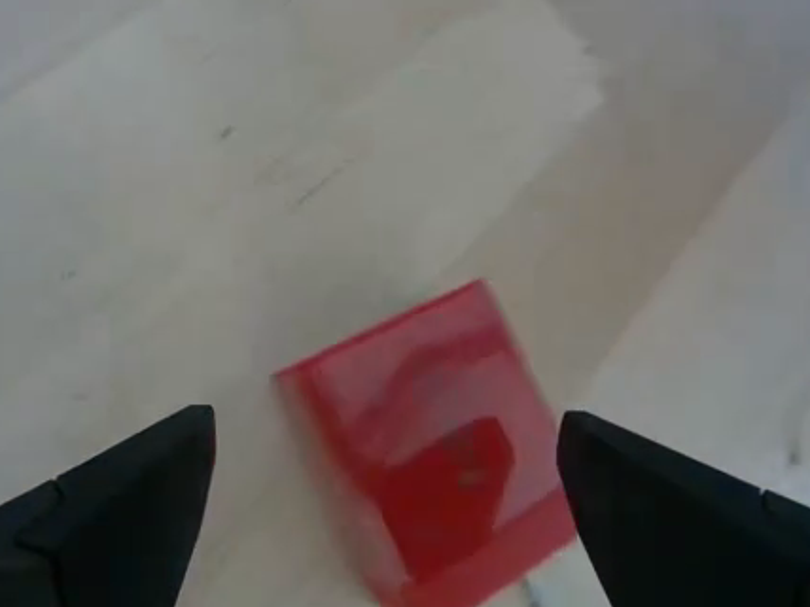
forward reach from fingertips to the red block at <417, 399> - 0.9 centimetres
